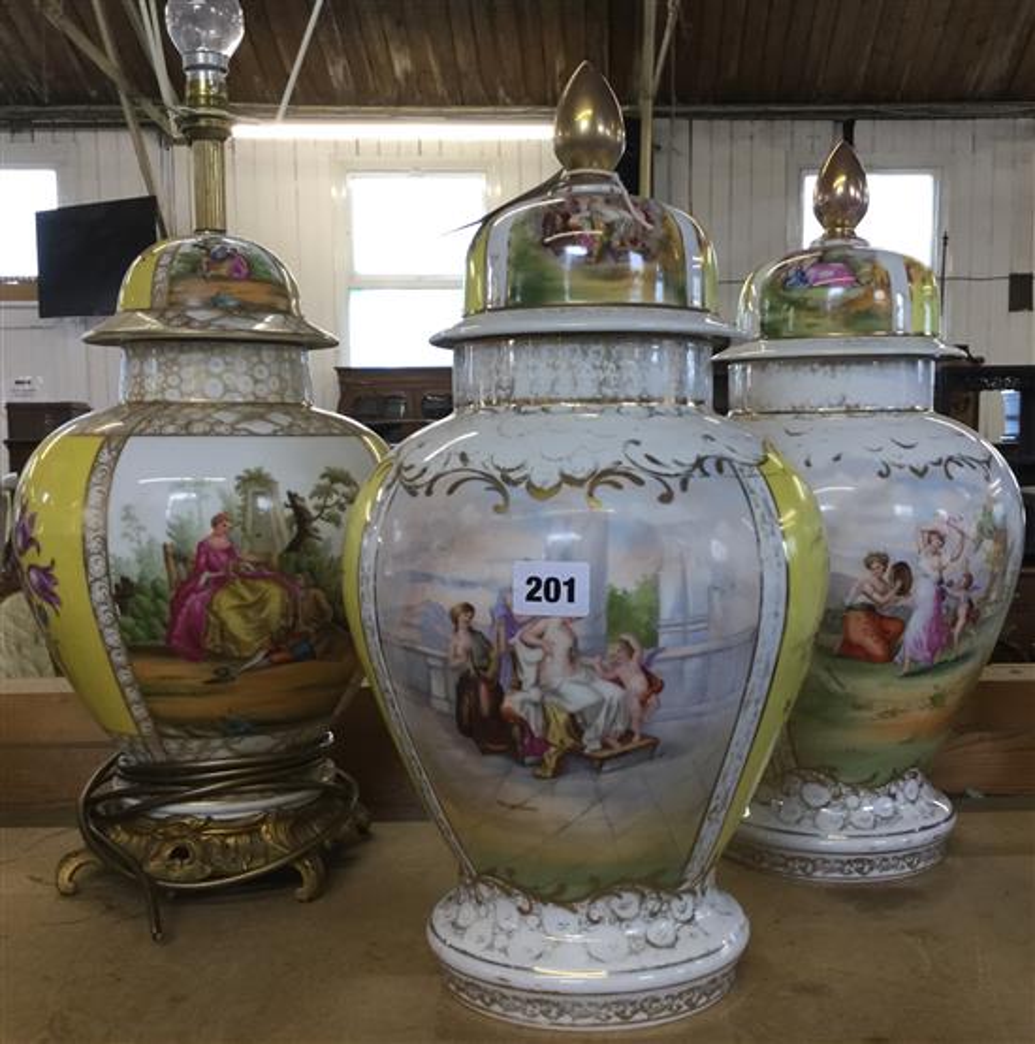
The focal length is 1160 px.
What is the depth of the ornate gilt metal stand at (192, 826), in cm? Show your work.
Endpoints: (61, 857), (368, 831)
Actual span: about 24.1 cm
Span in the image = sqrt((368 - 61)^2 + (857 - 831)^2) = 308 px
Distance from the camera = focal length * actual span / span in the image = 1160 * 24.1 / 308 = 90.8 cm
